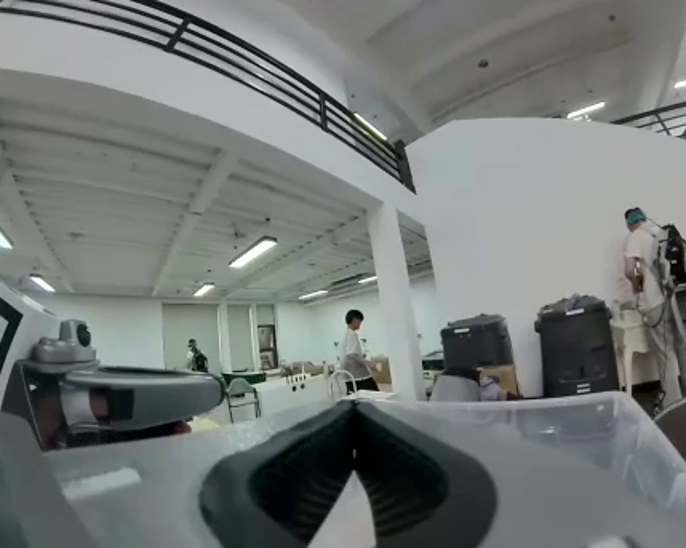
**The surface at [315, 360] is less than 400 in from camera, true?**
Yep.

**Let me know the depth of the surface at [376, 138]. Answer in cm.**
306.5 cm.

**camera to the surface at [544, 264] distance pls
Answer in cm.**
199.0 cm.

